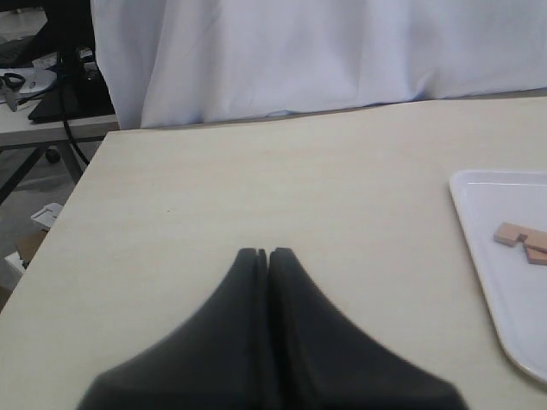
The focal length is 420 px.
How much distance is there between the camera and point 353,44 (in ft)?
1.996

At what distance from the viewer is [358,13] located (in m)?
0.581

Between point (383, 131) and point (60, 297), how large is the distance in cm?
43.9

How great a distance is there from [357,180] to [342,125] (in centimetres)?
15.2

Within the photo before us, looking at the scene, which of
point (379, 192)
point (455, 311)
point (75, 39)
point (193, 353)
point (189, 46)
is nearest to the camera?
point (193, 353)

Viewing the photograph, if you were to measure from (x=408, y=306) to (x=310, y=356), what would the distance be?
0.295 m

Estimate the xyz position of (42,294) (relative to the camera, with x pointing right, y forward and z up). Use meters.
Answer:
(-0.212, 0.397, -0.082)

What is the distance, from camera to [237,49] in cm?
60.1

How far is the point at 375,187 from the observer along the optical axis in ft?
1.576

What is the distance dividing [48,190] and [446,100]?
1.795m

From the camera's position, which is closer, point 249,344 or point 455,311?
point 249,344

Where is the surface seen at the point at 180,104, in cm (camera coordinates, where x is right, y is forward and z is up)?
(-14.4, 65.4, 15.7)

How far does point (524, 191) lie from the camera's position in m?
0.443

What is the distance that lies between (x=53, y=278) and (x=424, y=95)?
1.842 ft

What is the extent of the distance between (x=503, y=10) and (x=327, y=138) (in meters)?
0.299

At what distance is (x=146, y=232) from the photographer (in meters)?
0.456

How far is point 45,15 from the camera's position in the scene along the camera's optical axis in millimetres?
731

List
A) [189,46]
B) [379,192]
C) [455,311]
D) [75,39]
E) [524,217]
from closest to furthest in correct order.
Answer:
1. [455,311]
2. [524,217]
3. [379,192]
4. [189,46]
5. [75,39]

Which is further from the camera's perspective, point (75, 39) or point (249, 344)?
point (75, 39)

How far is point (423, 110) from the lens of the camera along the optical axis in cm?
63.1

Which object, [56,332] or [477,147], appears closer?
[56,332]

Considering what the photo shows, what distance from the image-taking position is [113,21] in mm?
599

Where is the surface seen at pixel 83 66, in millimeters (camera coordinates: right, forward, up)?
(-359, 796, 263)
